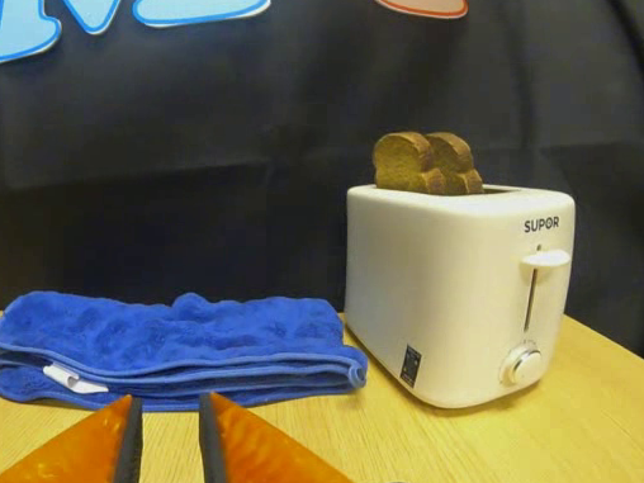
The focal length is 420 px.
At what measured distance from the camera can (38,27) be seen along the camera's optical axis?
31.8 centimetres

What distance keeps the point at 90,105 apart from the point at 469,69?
469 millimetres

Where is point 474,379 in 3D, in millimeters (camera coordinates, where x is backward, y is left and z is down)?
(-248, -111, 101)

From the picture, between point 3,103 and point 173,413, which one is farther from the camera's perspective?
point 3,103

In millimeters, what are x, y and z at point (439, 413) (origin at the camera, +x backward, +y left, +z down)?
(-264, -96, 136)

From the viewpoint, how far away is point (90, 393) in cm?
24.3

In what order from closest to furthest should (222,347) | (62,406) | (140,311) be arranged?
(62,406) < (222,347) < (140,311)

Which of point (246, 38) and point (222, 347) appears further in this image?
point (246, 38)

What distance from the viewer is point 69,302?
1.150ft

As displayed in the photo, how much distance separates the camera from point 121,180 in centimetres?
38.5

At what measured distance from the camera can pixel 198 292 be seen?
0.44m

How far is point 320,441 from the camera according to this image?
0.763ft

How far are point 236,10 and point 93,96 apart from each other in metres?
0.20

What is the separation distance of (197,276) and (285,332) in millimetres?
136

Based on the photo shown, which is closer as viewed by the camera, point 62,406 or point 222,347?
point 62,406

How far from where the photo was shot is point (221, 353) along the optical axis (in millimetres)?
293

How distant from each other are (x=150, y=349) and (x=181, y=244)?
0.524 feet

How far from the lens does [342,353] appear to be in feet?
1.00

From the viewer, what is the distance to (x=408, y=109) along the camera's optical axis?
45.2cm

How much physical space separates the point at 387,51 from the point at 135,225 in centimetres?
37.4

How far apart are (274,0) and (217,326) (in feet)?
1.32

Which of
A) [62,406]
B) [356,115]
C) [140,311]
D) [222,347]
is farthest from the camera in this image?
[356,115]

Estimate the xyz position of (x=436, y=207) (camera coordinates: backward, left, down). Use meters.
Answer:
(-0.253, -0.075, -0.023)
